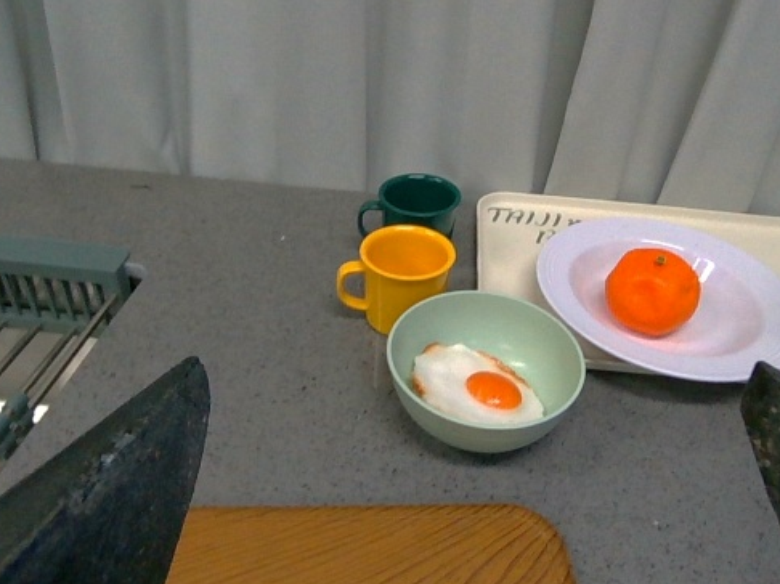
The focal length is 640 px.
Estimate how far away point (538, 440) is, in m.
0.453
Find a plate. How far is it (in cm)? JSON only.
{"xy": [750, 318], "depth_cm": 56.5}
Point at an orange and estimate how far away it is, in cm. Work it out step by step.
Position in the image: (654, 291)
Edges: (616, 263), (687, 319)
Size in the image = √((687 − 616)² + (319 − 263)²) = 90 px
Actual size ≈ 7.2 cm
Depth = focal length × actual size ÷ size in the image = 640 × 7.2 ÷ 90 = 51.2 cm
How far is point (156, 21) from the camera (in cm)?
67.5
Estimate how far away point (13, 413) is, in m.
0.486
